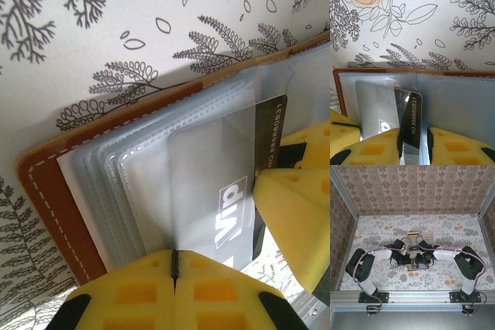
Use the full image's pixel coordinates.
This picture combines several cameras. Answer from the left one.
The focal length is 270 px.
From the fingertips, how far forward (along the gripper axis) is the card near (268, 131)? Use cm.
2.6 cm.
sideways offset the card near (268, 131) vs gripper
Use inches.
Right: 1.4 in.
